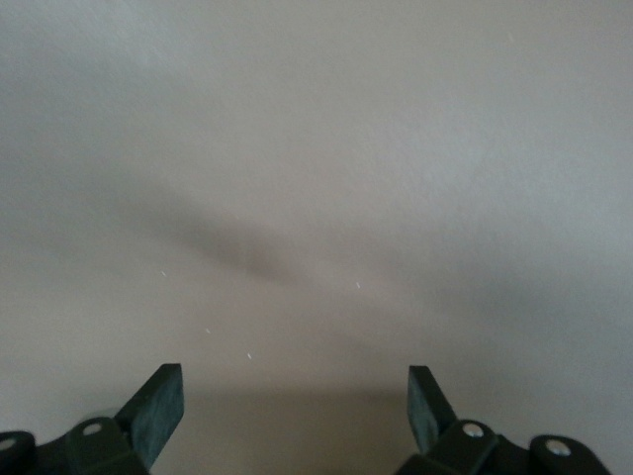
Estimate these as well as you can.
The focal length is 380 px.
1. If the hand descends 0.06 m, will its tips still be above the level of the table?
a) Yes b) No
a
